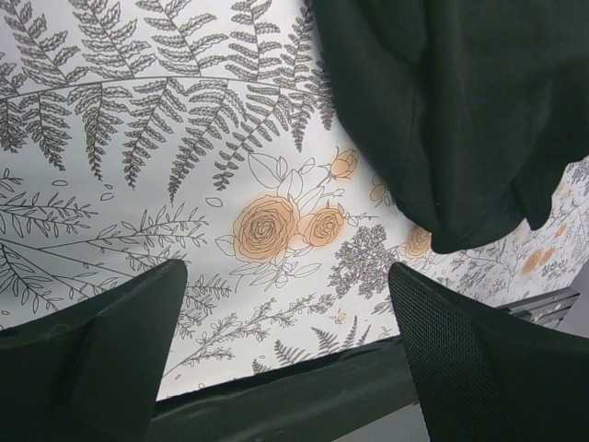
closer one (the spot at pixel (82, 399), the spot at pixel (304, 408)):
the spot at pixel (82, 399)
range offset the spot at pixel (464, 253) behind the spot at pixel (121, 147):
7.7 inches
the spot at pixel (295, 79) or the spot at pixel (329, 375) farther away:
the spot at pixel (329, 375)
